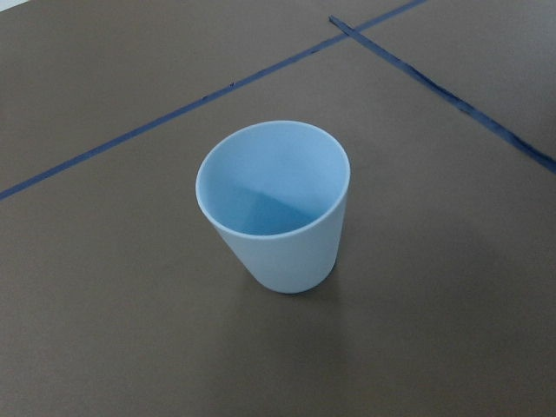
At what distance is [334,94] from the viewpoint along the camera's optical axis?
0.355 m

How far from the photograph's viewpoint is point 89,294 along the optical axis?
27.4 cm

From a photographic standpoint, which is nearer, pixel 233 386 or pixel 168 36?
pixel 233 386

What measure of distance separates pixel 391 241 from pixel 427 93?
15.0cm

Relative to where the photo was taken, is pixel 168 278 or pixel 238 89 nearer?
pixel 168 278

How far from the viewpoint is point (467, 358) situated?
21.3 centimetres

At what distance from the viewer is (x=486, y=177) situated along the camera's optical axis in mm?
279

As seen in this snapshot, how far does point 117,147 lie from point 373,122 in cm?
22.2

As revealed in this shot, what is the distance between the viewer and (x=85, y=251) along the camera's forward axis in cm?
29.6

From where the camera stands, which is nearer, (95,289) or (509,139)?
(95,289)

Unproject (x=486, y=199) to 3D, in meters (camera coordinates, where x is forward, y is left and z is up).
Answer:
(0.268, -0.139, 0.008)

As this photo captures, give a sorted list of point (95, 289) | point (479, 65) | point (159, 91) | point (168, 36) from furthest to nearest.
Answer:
point (168, 36), point (159, 91), point (479, 65), point (95, 289)

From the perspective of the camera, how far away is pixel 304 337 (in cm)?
23.3

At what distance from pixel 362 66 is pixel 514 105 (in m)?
0.132

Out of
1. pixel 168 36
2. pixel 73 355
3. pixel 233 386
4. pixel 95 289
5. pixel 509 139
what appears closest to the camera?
pixel 233 386

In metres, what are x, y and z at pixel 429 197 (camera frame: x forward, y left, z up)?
(0.276, -0.103, 0.009)

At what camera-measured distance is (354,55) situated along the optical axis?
385 mm

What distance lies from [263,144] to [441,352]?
0.493 ft

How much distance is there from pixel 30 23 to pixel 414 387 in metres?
0.618

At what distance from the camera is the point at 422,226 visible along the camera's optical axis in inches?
10.38

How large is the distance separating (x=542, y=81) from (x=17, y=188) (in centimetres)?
44.7

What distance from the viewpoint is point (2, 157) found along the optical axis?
376 millimetres

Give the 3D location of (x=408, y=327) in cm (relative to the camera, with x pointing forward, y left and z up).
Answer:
(22.7, -7.3, -6.6)
